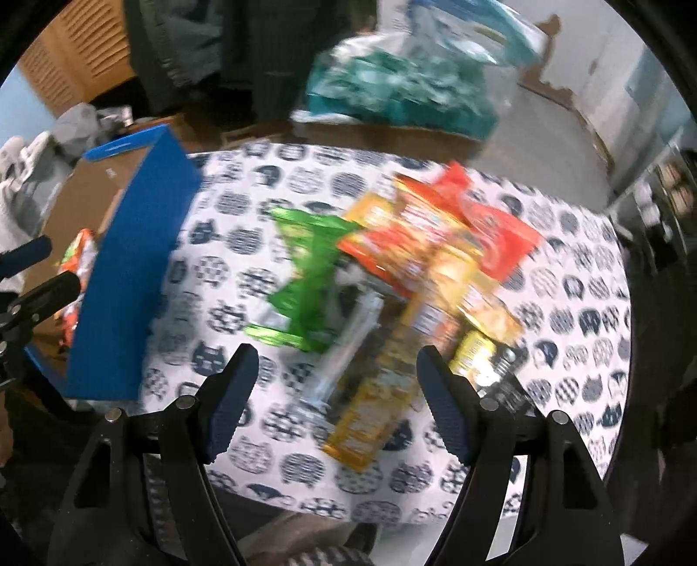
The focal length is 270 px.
Check which of the cat-print tablecloth at pixel (x=244, y=279) and the silver stick pack at pixel (x=349, y=344) is farther from the camera. Use a full sentence.
Comparing the cat-print tablecloth at pixel (x=244, y=279) with the silver stick pack at pixel (x=349, y=344), the object at greater depth is the cat-print tablecloth.
Check which of pixel (x=237, y=139) and pixel (x=449, y=496) is farther from the camera. Use a full sentence.
Comparing pixel (x=237, y=139) with pixel (x=449, y=496), the object at greater depth is pixel (x=237, y=139).
Check which of pixel (x=491, y=116) and pixel (x=262, y=255) is farther from the camera. Use a full sentence.
Comparing pixel (x=491, y=116) with pixel (x=262, y=255), the object at greater depth is pixel (x=491, y=116).
Check which of pixel (x=212, y=325) and pixel (x=259, y=149) is farther from the camera. Use a full sentence.
Comparing pixel (x=212, y=325) with pixel (x=259, y=149), the object at greater depth is pixel (x=259, y=149).
Calculate the distance from the silver stick pack at pixel (x=349, y=344) to the cat-print tablecloth at pixel (x=244, y=279). Use a full sentence.
distance from the silver stick pack at pixel (x=349, y=344) to the cat-print tablecloth at pixel (x=244, y=279) is roughly 130 millimeters
At what distance from the camera does pixel (x=403, y=331) appear? Tell me briefly.
Measured from the camera, pixel (x=403, y=331) is 213 millimeters away.
